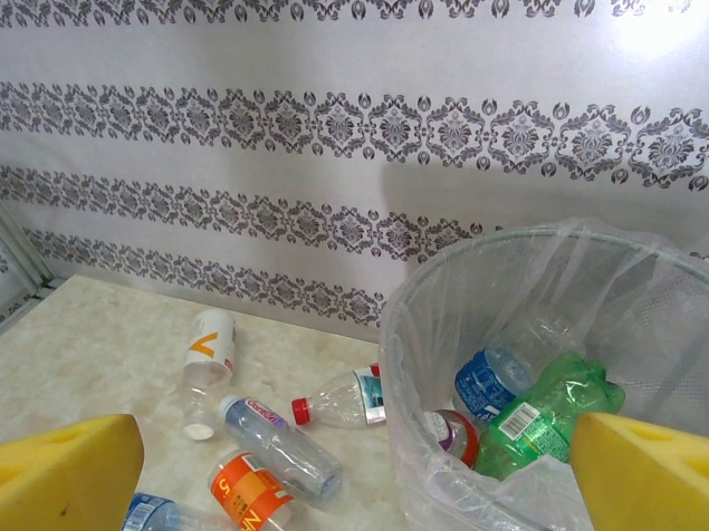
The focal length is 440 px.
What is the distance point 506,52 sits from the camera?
0.362 m

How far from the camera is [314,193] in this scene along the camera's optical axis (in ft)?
1.730

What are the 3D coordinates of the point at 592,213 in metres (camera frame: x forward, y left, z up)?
(0.421, -0.229, 0.050)

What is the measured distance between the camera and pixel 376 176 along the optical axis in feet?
1.582

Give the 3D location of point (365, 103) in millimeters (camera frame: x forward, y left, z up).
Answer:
(434, -11, 160)

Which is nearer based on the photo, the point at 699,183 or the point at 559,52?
the point at 559,52

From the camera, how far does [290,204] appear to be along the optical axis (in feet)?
1.813

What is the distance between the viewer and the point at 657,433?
79 millimetres

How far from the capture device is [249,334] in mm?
702

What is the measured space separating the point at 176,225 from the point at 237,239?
0.105 metres

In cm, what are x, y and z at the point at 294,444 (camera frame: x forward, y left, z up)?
(50.8, 7.0, -20.9)

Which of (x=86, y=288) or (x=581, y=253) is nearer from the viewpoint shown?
(x=581, y=253)

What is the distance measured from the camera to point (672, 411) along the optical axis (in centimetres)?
36.0

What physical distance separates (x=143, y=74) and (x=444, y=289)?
0.419m

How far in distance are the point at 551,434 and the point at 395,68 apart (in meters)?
0.335

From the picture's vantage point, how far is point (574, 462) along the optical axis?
9.3 cm

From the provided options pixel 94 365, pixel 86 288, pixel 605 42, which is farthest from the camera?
pixel 86 288

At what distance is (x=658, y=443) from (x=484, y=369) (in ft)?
1.211

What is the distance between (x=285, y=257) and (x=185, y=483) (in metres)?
0.311

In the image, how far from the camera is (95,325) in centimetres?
74.8

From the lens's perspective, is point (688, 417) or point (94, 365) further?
point (94, 365)

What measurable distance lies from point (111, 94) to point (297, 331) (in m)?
0.411

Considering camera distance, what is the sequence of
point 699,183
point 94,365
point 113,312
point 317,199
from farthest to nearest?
1. point 113,312
2. point 94,365
3. point 317,199
4. point 699,183
